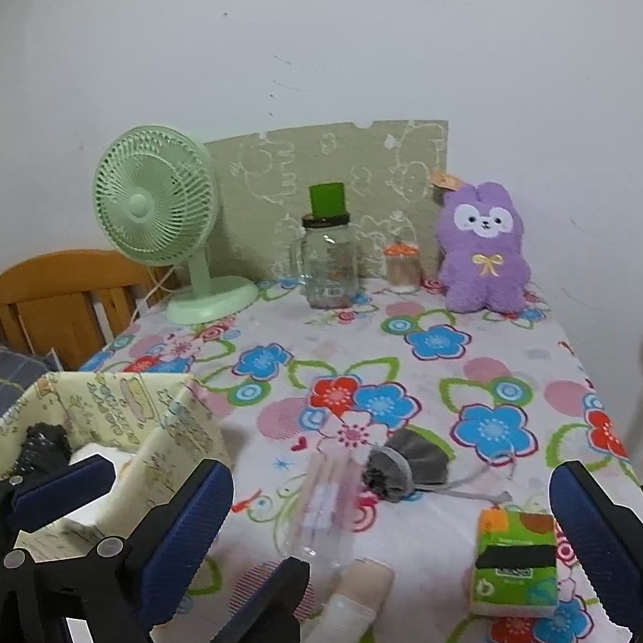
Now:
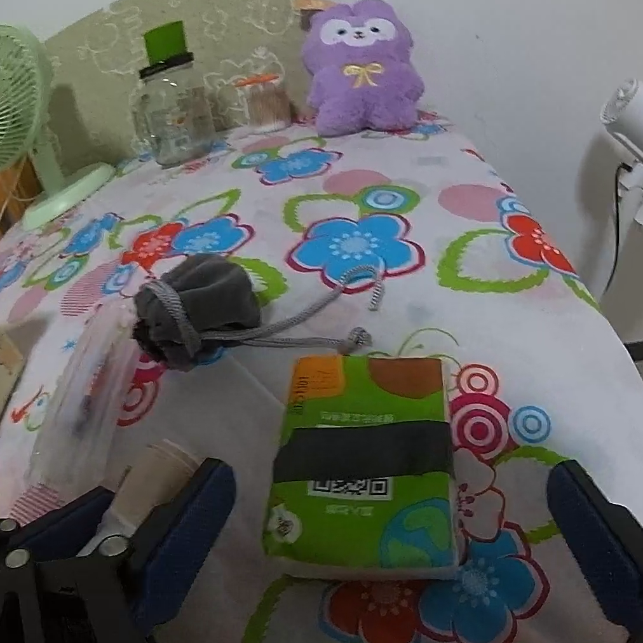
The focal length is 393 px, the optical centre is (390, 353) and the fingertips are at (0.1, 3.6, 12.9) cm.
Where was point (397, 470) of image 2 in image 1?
[535, 565]
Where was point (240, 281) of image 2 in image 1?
[442, 459]
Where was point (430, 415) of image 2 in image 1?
[548, 542]
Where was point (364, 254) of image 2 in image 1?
[500, 438]
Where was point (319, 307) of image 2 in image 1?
[478, 474]
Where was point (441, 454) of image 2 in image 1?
[552, 559]
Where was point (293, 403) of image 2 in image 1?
[484, 533]
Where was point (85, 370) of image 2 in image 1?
[331, 496]
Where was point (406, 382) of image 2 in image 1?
[537, 526]
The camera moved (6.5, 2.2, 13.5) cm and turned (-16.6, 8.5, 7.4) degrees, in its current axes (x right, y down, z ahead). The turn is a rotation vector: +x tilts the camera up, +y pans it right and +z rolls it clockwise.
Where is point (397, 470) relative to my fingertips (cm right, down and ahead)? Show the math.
Same point in image 1: (535, 565)
Lens distortion: too large to triangulate
Depth by eye ~ 10.6 cm
Right of the camera = (x - centre x) * depth / focal length = (397 - 390) * 10.6 / 393 = 0.2 cm
Down from the camera = (y - centre y) * depth / focal length = (470 - 353) * 10.6 / 393 = 3.2 cm
Offset = (right, down, depth) - fingertips = (0.2, 3.2, 10.6) - (0.1, 3.6, 12.9) = (0.1, -0.4, -2.3) cm
Would closing now pinch that exact spot? yes
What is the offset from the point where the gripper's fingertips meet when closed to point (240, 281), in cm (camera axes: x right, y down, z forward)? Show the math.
Same point in image 1: (442, 459)
Lens distortion: too large to triangulate
Depth by eye ~ 15.8 cm
Right of the camera ~ -6.4 cm
Down from the camera ~ -3.1 cm
Offset = (right, down, depth) - fingertips = (-6.4, -3.1, 15.8) - (0.1, 3.6, 12.9) = (-6.5, -6.7, 2.9) cm
Would closing now pinch that exact spot? no
